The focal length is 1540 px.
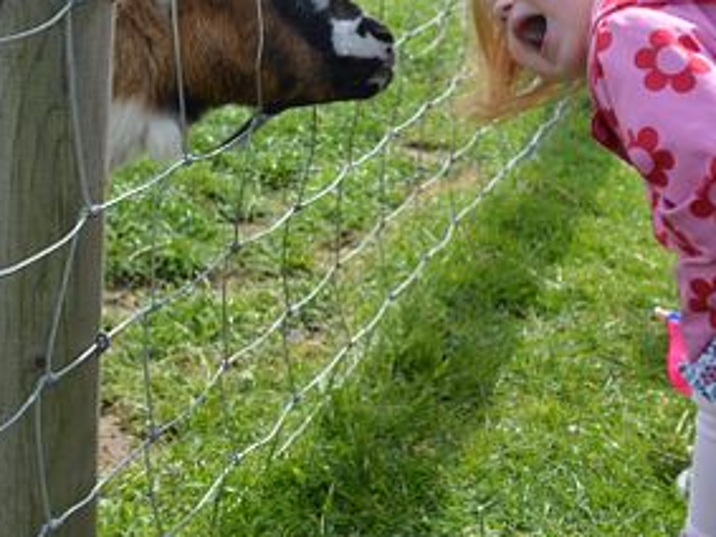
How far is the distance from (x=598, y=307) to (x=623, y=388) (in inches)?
18.2

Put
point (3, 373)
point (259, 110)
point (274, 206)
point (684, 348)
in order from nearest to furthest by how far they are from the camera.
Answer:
point (3, 373), point (684, 348), point (259, 110), point (274, 206)

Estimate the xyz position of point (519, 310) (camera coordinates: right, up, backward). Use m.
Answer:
(0.41, -0.10, -3.98)

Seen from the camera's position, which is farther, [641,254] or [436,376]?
[641,254]

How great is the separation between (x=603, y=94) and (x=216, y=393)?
133cm

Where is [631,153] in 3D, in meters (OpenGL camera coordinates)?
(0.40, 0.17, -2.30)

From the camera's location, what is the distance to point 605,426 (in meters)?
3.39

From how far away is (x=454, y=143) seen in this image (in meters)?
5.18

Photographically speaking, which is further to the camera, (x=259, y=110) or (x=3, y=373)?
(x=259, y=110)

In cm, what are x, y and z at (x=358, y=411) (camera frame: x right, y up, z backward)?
(0, -30, -326)

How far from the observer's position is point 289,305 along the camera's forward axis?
12.4 feet

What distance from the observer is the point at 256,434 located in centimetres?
318

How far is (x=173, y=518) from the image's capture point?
112 inches

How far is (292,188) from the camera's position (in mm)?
4689

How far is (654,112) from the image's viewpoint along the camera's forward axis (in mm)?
2267

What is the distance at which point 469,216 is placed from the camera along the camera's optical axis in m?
4.47

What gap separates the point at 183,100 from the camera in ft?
9.29

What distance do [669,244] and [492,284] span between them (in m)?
1.57

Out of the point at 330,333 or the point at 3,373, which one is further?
the point at 330,333

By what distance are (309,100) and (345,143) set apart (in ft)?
6.08

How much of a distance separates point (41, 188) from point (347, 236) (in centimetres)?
242

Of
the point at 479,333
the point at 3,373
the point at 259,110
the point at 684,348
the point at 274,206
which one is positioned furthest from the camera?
the point at 274,206

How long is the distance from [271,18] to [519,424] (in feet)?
3.35
